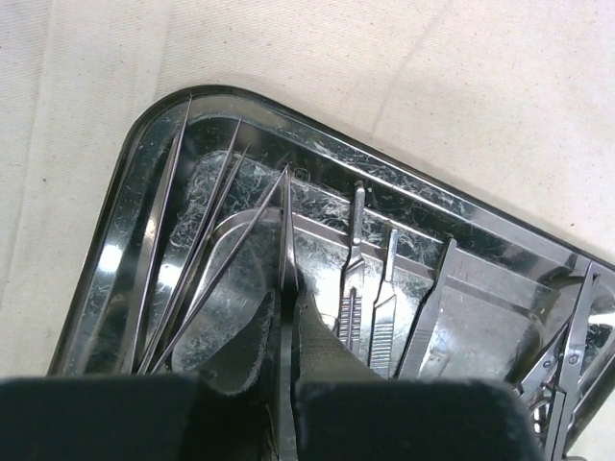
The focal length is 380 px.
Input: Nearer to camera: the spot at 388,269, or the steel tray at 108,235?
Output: The steel tray at 108,235.
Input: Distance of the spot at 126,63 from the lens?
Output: 12.3 centimetres.
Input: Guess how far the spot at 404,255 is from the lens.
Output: 15.7 centimetres.
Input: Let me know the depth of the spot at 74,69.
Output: 12.2 centimetres.
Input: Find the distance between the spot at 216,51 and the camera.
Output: 12.7 centimetres.
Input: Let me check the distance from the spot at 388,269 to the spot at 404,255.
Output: 0.9 centimetres.
